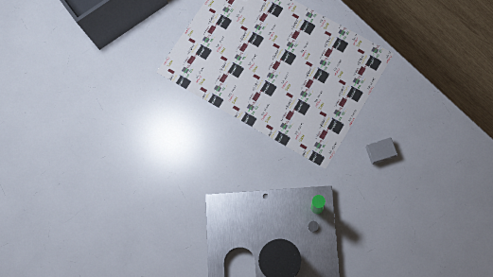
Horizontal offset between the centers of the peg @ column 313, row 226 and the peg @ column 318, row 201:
2.7 centimeters
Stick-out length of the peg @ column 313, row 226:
0.7 centimeters
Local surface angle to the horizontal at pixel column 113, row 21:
90 degrees
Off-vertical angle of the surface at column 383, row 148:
90 degrees
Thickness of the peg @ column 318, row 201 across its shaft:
1.7 centimeters
